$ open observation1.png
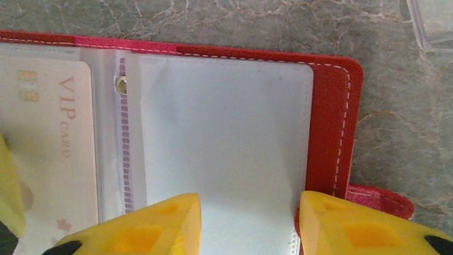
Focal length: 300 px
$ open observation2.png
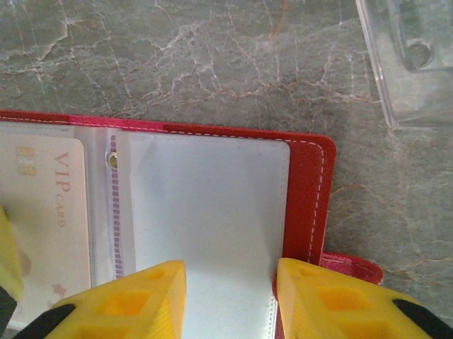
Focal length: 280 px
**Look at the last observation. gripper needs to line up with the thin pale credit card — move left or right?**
Left

